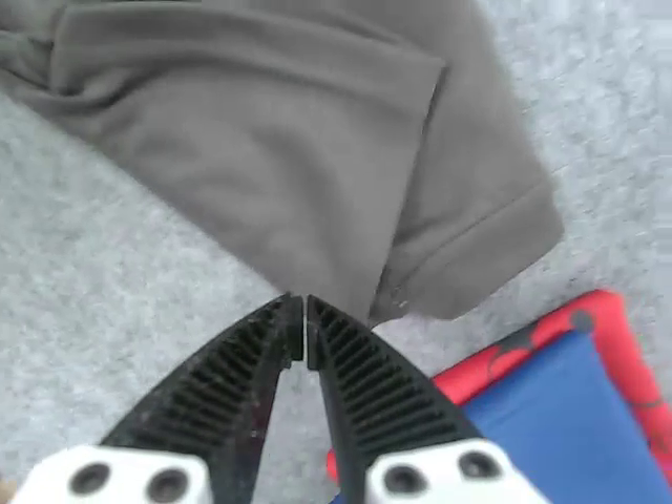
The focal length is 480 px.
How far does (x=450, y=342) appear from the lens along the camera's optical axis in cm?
21.4

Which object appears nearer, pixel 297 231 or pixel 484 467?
pixel 484 467

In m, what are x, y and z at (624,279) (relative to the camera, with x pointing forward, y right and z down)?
(0.202, 0.124, 0.014)

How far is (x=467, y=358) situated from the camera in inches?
8.48

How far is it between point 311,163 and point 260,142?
20 mm

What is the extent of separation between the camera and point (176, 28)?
0.510ft

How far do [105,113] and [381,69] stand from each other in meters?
0.10

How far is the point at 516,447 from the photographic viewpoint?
189 millimetres

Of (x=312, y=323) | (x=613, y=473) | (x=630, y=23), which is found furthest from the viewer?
(x=613, y=473)

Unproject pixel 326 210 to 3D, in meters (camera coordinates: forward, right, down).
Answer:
(0.173, -0.001, -0.013)

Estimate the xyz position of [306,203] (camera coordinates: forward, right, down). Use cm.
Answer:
(17.5, -0.9, -1.6)

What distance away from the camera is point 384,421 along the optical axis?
8.9 cm

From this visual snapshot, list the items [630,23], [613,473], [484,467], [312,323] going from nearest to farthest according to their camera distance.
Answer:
[484,467], [312,323], [630,23], [613,473]

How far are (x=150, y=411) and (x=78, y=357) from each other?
0.491 ft

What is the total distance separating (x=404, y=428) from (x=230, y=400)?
0.111 ft

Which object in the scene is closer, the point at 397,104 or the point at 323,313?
the point at 323,313

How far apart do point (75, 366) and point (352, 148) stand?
158 millimetres

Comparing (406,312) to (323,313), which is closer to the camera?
(323,313)

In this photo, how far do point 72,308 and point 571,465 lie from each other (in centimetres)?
21.6

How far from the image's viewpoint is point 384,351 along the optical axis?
0.11 m

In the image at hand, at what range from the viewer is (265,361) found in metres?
0.11

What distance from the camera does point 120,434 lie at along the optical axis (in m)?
0.08

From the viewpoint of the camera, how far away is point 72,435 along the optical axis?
23.2 cm
